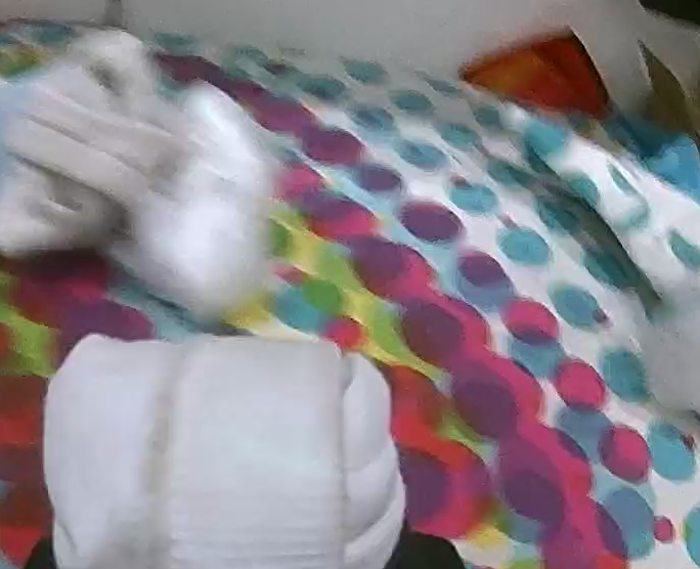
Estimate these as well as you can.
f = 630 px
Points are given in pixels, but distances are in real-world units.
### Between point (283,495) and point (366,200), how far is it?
Roughly 19.3 cm in a straight line.

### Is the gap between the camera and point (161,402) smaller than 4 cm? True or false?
false

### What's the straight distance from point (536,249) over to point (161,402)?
21.2 cm

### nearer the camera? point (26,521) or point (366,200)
Point (26,521), it seems.

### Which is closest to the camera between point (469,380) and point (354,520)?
Point (354,520).

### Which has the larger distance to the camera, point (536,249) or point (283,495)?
It would be point (536,249).

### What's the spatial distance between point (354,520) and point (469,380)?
About 12.9 cm apart.

